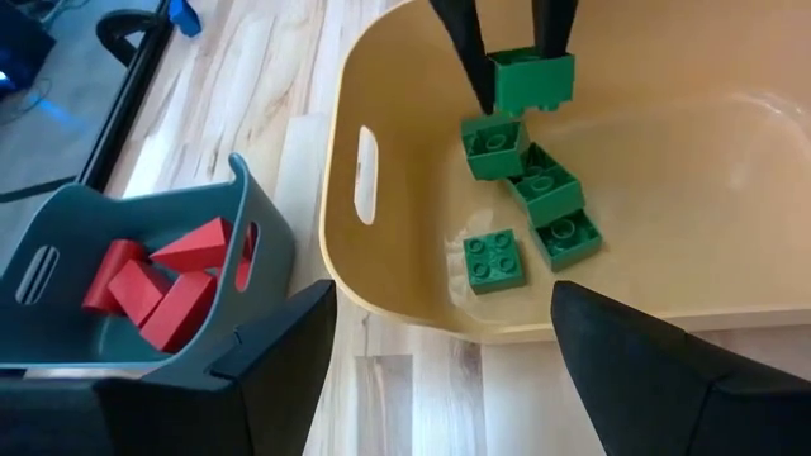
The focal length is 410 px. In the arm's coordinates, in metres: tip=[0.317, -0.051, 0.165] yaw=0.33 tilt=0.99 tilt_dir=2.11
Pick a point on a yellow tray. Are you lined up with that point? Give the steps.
Yellow tray: at (677, 134)
Spot straight below the gripper: (511, 414)
Error right in the image ≈ 0.135 m
Error up in the image ≈ 0.159 m
Image right, in the arm's axes = (cos(yaw), sin(yaw)) = (cos(0.33), sin(0.33)) = (0.946, 0.324)
Image up, in the arm's axes = (-sin(yaw), cos(yaw)) = (-0.324, 0.946)
Move = error right × image right + error up × image up = 0.135 × (0.946, 0.324) + 0.159 × (-0.324, 0.946) = (0.076, 0.194) m
New position = tip + move = (0.317, -0.051) + (0.076, 0.194) = (0.393, 0.143) m
Length of the move = √(0.076² + 0.194²) = 0.208 m
Lined up (within 0.02 m)? 0.208 ≥ 0.02, so no
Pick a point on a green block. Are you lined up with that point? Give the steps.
Green block: at (491, 248)
Spot straight below the gripper: (511, 414)
Error right in the image ≈ 0.004 m
Error up in the image ≈ 0.092 m
Image right, in the arm's axes = (cos(yaw), sin(yaw)) = (cos(0.33), sin(0.33)) = (0.946, 0.324)
Image up, in the arm's axes = (-sin(yaw), cos(yaw)) = (-0.324, 0.946)
Move = error right × image right + error up × image up = 0.004 × (0.946, 0.324) + 0.092 × (-0.324, 0.946) = (-0.026, 0.088) m
New position = tip + move = (0.317, -0.051) + (-0.026, 0.088) = (0.291, 0.037) m
Length of the move = √((-0.026)² + 0.088²) = 0.092 m
Lined up (within 0.02 m)? 0.092 ≥ 0.02, so no
